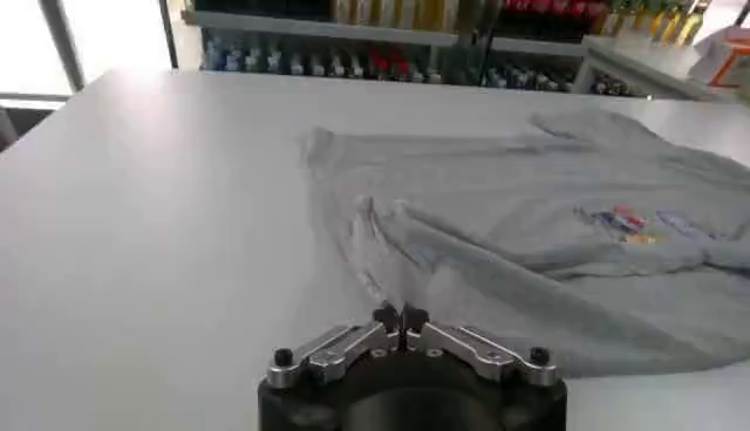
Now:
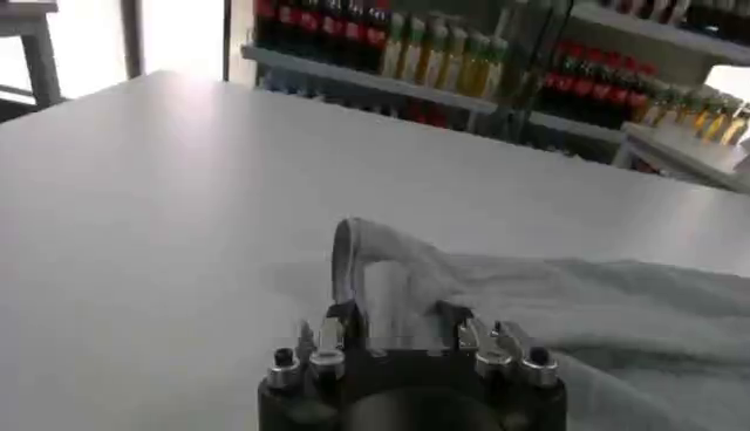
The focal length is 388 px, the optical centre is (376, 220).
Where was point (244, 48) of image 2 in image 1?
[184, 13]
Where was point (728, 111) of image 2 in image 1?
[683, 8]
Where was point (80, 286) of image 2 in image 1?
[123, 321]
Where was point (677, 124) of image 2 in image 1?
[636, 30]
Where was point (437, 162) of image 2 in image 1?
[410, 123]
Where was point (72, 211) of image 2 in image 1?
[86, 249]
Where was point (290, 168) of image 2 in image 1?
[272, 159]
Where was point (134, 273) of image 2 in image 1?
[165, 299]
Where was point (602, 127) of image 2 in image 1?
[564, 43]
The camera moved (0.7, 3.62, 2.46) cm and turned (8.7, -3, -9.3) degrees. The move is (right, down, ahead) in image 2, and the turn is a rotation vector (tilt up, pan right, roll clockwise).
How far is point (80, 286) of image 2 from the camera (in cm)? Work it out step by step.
Match in image 1: (123, 321)
Lens distortion: small
With the camera's turn undone = (123, 321) rotated by (-8.7, 3, 9.3) degrees = (123, 340)
Parallax in y = 340 - 286 = 54 px
Pixels from centre = 340 - 220 = 120 px
Depth = (focal length * move down - pixels from centre * move ahead) / parallax = (388 * 3.62 - 120 * 2.46) / 54 = (1404.56 - 295.2) / 54 = 1109.36 / 54 = 20.5 cm
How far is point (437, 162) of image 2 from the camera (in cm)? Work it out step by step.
Match in image 1: (410, 123)
Lens distortion: small
With the camera's turn undone = (410, 123) rotated by (-8.7, 3, 9.3) degrees = (440, 191)
Parallax in y = 191 - 162 = 29 px
Pixels from centre = 191 - 220 = -29 px
Depth = (focal length * move down - pixels from centre * move ahead) / parallax = (388 * 3.62 - (-29) * 2.46) / 29 = (1404.56 - (-71.34)) / 29 = 1475.9 / 29 = 50.9 cm
